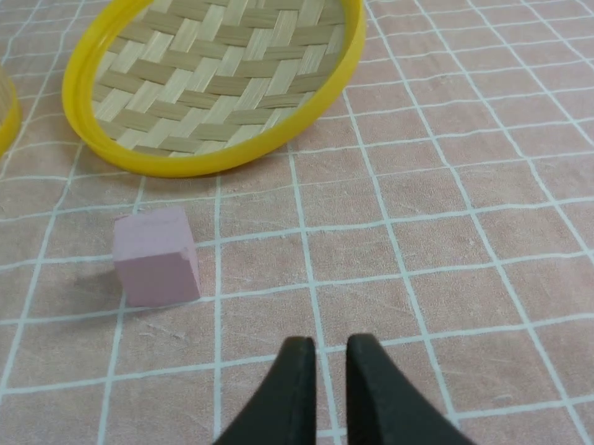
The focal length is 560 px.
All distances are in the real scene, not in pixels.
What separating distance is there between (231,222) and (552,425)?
0.617 ft

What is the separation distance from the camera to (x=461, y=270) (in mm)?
280

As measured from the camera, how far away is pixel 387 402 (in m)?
0.086

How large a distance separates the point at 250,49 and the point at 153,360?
0.821 feet

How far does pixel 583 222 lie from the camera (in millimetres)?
298

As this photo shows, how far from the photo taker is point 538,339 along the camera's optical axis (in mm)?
247

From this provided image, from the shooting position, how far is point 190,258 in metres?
0.264

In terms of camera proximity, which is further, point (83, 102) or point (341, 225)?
point (83, 102)

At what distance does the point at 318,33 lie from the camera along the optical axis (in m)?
0.388

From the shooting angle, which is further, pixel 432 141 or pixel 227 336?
pixel 432 141

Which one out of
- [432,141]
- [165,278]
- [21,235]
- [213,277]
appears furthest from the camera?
[432,141]

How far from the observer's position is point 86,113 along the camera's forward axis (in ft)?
1.318

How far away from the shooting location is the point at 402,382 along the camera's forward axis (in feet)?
0.305

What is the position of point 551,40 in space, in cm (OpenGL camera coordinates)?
(20.5, 14.7, -45.5)

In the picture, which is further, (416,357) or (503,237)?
(503,237)

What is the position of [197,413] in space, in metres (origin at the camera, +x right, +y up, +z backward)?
(-0.041, -0.080, -0.234)

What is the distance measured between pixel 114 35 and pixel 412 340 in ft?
1.121

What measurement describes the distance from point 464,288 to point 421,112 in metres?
0.162

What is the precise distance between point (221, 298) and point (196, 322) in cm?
1.8

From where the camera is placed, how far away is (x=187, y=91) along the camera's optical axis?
410 mm

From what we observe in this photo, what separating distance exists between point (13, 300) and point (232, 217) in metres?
0.120

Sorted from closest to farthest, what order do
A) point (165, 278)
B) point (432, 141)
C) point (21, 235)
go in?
point (165, 278)
point (21, 235)
point (432, 141)

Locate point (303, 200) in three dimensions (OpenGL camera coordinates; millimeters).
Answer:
(4, 13, -329)
